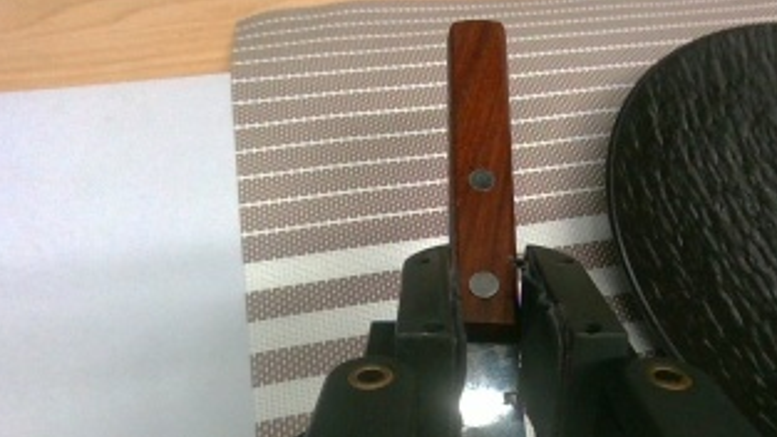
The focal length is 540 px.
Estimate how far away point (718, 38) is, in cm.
22.8
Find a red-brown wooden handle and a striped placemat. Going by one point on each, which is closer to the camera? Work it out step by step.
Red-brown wooden handle: pixel (477, 137), depth ≈ 11.6 cm
Striped placemat: pixel (333, 165), depth ≈ 21.4 cm
Comparison: 11.6 < 21.4
Answer: red-brown wooden handle
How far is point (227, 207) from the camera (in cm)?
20.3
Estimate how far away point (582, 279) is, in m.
0.094
